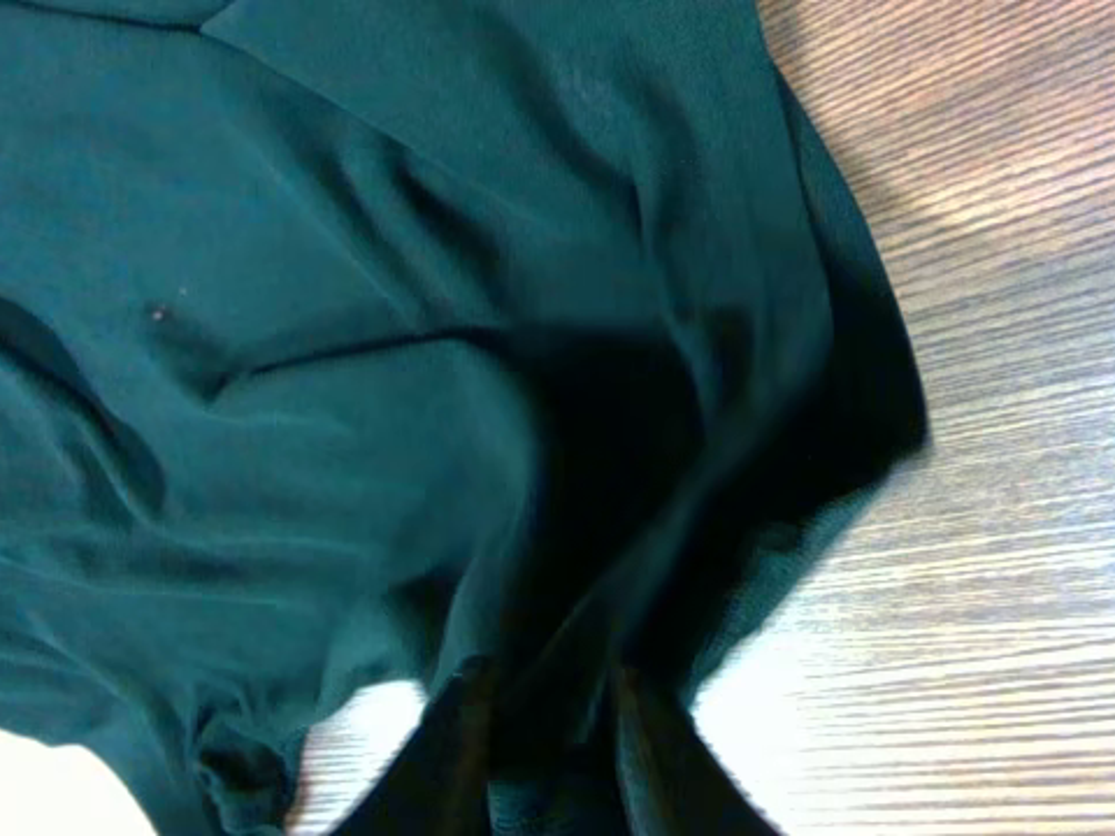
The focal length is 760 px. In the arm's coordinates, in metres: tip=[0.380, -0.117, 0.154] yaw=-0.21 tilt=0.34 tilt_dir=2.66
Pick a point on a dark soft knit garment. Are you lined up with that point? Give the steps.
Dark soft knit garment: pixel (375, 368)
Where the gripper would land: (732, 367)
Offset right in the picture ≈ -0.133 m
Offset up in the picture ≈ -0.013 m
Picture right, in the arm's axes = (cos(yaw), sin(yaw)) = (cos(-0.21), sin(-0.21)) = (0.978, -0.208)
Picture up, in the arm's axes = (-sin(yaw), cos(yaw)) = (0.208, 0.978)
Move = offset right × picture right + offset up × picture up = -0.133 × (0.978, -0.208) + (-0.013) × (0.208, 0.978) = (-0.133, 0.015) m
New position = tip + move = (0.380, -0.117) + (-0.133, 0.015) = (0.247, -0.102) m
Length of the move = √((-0.133)² + 0.015²) = 0.134 m
Lined up (within 0.02 m)? 0.134 ≥ 0.02, so no
